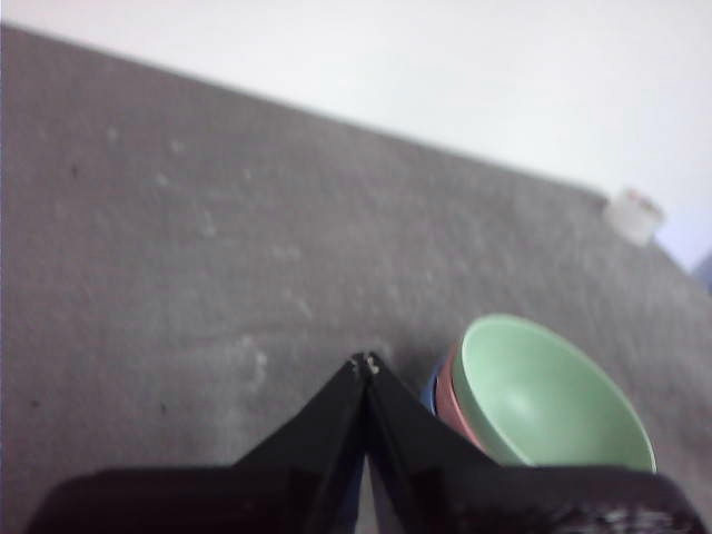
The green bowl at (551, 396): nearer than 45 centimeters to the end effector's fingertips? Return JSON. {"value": true}
